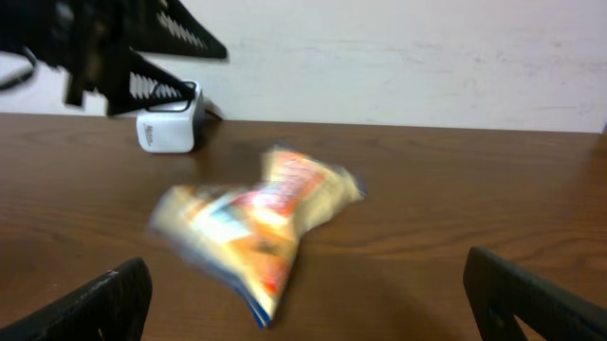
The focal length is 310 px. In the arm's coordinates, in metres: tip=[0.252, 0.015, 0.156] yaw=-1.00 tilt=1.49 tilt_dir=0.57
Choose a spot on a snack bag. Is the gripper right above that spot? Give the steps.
Snack bag: at (234, 227)
Where the gripper would land: below the image
Gap right in the image ≈ -0.064 m
Gap up in the image ≈ 0.171 m
Image right, in the arm's axes = (cos(yaw), sin(yaw)) = (cos(-1.00), sin(-1.00)) = (0.540, -0.841)
Image up, in the arm's axes = (-sin(yaw), cos(yaw)) = (0.841, 0.540)
Move = gap right · image right + gap up · image up = -0.064 · (0.540, -0.841) + 0.171 · (0.841, 0.540) = (0.109, 0.146) m
New position = tip + move = (0.252, 0.015) + (0.109, 0.146) = (0.361, 0.161) m
Length of the move = √(0.109² + 0.146²) = 0.182 m
Lined up (within 0.02 m)? 0.182 ≥ 0.02, so no
